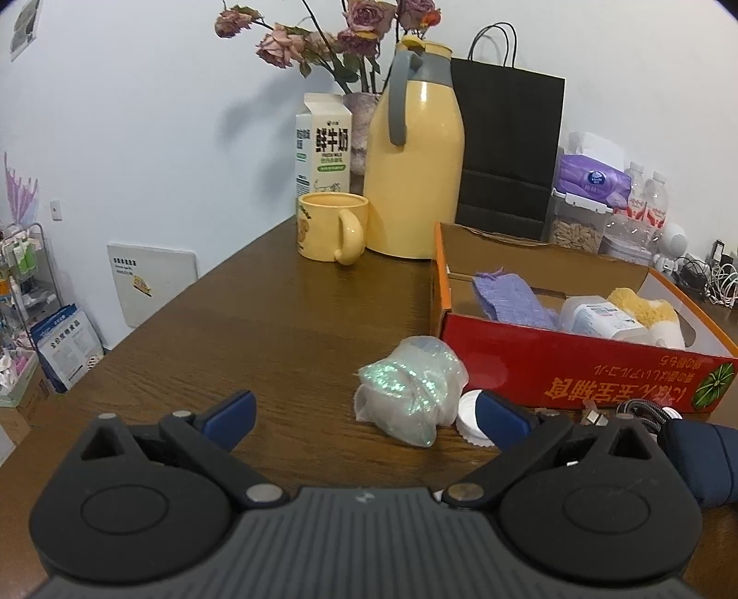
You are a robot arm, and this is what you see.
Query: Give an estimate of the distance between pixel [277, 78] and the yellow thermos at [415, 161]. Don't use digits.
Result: Forty-five centimetres.
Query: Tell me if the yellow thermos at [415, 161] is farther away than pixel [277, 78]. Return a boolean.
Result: False
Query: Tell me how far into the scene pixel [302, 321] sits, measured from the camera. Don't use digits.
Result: Thirty-two centimetres.
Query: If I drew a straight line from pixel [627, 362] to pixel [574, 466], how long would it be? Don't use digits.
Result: Twenty centimetres.
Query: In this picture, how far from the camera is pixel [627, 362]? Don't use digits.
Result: Nineteen centimetres.
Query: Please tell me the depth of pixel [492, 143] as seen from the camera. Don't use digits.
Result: Fifty centimetres.
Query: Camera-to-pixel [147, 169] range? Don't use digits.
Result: Seventy-seven centimetres.
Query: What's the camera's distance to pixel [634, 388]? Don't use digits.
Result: Twenty-one centimetres.
